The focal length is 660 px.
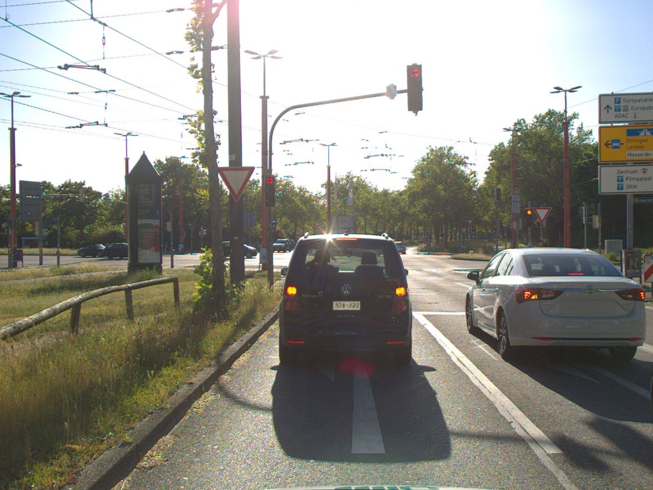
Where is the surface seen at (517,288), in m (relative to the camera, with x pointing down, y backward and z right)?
(0.55, -8.51, 2.49)

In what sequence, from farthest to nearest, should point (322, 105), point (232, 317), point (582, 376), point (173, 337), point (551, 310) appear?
point (322, 105)
point (232, 317)
point (173, 337)
point (551, 310)
point (582, 376)

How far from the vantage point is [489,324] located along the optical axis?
10141 mm

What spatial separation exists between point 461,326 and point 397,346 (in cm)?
458

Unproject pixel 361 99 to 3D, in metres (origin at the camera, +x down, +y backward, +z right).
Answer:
(-3.69, -17.45, 0.93)

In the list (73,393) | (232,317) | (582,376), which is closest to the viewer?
(73,393)

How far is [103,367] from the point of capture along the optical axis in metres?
7.24

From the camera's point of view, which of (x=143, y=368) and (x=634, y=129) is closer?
(x=143, y=368)

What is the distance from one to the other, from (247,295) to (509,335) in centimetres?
692

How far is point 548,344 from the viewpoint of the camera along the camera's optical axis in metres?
8.05

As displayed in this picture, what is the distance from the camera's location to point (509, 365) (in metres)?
8.34

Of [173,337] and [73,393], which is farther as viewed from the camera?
[173,337]

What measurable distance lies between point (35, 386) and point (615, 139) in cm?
2115

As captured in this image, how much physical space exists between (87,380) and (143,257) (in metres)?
24.4

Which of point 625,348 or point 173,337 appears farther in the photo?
point 173,337

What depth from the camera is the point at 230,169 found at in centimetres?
1454

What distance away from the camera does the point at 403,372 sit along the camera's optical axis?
7.82 meters

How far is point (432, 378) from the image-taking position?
768cm

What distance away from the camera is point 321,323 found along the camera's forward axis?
26.3 ft

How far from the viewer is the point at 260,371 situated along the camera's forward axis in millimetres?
7973

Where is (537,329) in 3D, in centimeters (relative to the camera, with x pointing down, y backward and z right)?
(99, -808, 262)

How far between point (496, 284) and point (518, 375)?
2.05m

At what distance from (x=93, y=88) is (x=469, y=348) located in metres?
16.3
